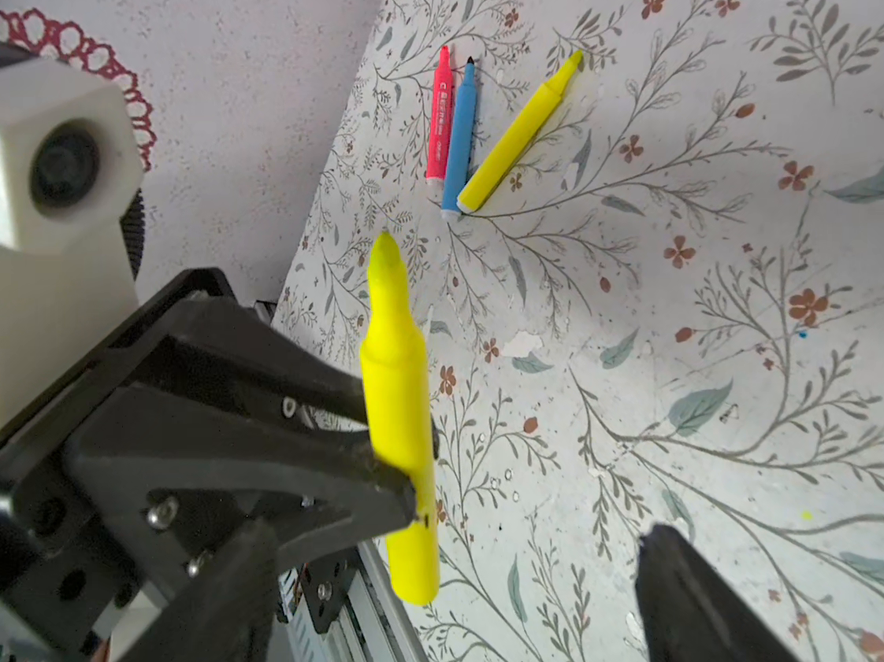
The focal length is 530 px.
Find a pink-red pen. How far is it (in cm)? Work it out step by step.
Location: (440, 134)
Edges: (434, 188), (448, 49)
Size in pixels = √((448 - 434)² + (188 - 49)²) = 140 px
Actual size ≈ 11.8 cm
Distance from the camera = focal length · actual size / size in pixels = 530 · 11.8 / 140 = 44.7 cm
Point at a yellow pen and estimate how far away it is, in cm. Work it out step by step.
Location: (545, 101)
Edges: (462, 211), (581, 52)
Size in pixels = √((581 - 462)² + (211 - 52)²) = 199 px
Actual size ≈ 12.1 cm
Distance from the camera = focal length · actual size / size in pixels = 530 · 12.1 / 199 = 32.2 cm
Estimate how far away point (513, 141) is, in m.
0.342
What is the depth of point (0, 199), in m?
0.102
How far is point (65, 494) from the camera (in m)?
0.125
